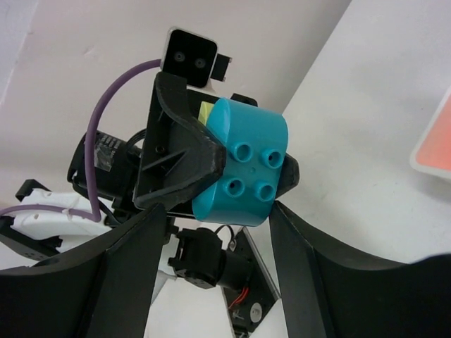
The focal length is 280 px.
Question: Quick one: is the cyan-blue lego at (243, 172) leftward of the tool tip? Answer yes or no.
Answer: no

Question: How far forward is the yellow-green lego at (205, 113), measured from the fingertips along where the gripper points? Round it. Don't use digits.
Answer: five centimetres

